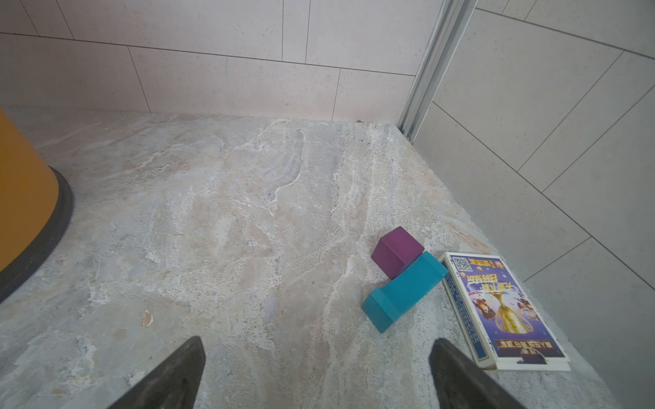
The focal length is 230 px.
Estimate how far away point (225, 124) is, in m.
0.384
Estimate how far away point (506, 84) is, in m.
0.271
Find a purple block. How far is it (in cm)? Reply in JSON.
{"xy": [399, 249], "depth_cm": 20.8}
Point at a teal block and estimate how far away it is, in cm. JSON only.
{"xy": [390, 301], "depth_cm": 18.2}
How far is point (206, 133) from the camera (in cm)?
35.6
